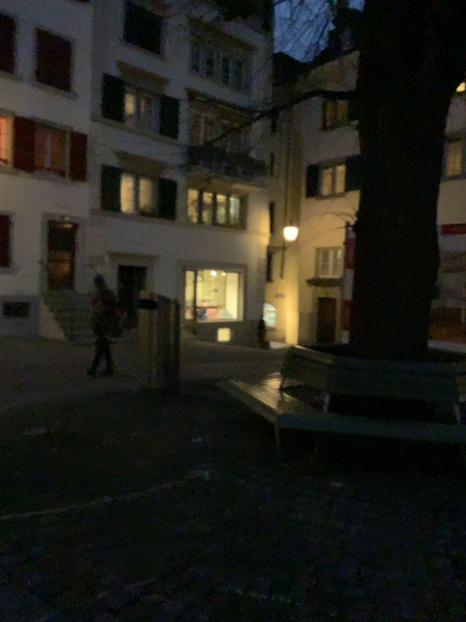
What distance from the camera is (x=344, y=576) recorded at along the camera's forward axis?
2195mm

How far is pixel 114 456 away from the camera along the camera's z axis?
361 centimetres

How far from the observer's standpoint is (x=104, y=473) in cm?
329

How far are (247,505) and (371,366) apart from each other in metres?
1.45

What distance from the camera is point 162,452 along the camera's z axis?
3738mm

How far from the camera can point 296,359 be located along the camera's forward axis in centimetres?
436

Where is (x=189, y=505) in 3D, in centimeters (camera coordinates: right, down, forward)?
(-23, 110, 287)

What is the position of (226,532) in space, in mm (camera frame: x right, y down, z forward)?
(-31, 1117, 2559)

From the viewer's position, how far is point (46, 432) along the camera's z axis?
4.11 meters

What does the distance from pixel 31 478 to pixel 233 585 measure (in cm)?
160

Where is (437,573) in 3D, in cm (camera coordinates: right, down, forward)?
(89, 116, 226)

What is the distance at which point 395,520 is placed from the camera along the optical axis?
9.00ft

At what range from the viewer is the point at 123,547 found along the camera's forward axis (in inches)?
92.5

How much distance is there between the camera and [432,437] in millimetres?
3420
